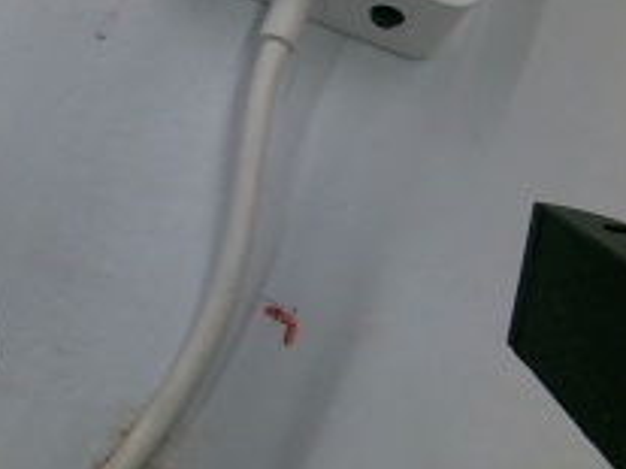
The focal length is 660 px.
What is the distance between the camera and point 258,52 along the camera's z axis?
0.183 m

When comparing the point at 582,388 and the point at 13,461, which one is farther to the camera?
the point at 13,461

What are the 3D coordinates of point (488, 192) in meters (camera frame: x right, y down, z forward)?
(0.046, -0.012, 0.190)

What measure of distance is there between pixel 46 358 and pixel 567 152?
15.1cm

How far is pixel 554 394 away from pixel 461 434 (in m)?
0.077

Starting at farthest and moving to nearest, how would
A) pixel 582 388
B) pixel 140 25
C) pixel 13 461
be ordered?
1. pixel 140 25
2. pixel 13 461
3. pixel 582 388

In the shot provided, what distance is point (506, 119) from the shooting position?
19.5cm

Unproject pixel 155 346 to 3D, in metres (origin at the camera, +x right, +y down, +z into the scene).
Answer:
(-0.040, 0.029, 0.164)

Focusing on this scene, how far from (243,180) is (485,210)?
67 mm

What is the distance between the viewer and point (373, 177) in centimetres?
18.4

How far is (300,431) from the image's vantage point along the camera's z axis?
0.553 ft

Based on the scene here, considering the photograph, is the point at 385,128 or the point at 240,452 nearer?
the point at 240,452

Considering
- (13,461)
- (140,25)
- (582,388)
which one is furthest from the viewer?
(140,25)

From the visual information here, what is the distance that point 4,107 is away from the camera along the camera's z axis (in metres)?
0.166

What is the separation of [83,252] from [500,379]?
0.372 ft

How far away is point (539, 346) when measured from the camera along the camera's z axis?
10.9 centimetres

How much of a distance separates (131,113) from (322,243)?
6.2cm

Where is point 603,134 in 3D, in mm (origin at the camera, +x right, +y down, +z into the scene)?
(79, -28, 200)

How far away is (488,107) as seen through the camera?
0.194m

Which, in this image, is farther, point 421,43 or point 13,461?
point 421,43

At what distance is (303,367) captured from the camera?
171 millimetres

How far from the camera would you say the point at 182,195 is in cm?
17.2

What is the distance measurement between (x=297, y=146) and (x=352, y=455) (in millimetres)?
81
